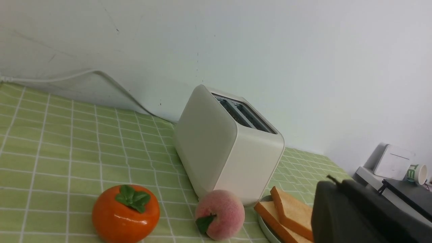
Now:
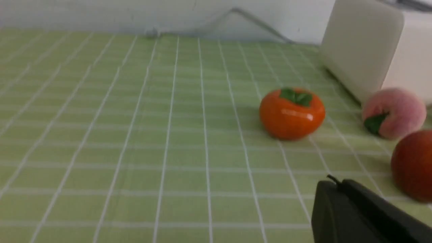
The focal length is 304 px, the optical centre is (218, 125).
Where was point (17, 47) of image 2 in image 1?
out of view
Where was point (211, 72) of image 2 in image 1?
[52, 144]
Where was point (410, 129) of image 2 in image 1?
[230, 233]
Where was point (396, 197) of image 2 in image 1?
out of view
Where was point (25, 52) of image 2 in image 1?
out of view
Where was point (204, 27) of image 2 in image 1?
[58, 84]
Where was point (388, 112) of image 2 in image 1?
[215, 215]
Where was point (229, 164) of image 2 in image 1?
out of view
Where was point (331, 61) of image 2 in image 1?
[179, 151]
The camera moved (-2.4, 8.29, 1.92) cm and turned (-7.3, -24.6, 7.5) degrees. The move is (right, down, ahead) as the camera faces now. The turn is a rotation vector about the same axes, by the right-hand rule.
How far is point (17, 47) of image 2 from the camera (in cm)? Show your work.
Same point in image 1: out of view, so can't triangulate
Depth ≈ 55.7 cm
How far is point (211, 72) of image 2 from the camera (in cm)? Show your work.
Same point in image 1: (52, 144)
Lens distortion: small
With the camera's turn undone = (52, 144) rotated by (7.3, 24.6, -7.5) degrees = (198, 116)
Shift in y = 116 - 72 = 44 px
Pixels from centre = 116 - 125 = -9 px
Depth = (focal length × move down - pixels from centre × move ahead) / shift = (304 × 8.29 - (-9) × 1.92) / 44 = (2520.16 - (-17.28)) / 44 = 2537.44 / 44 = 57.7 cm
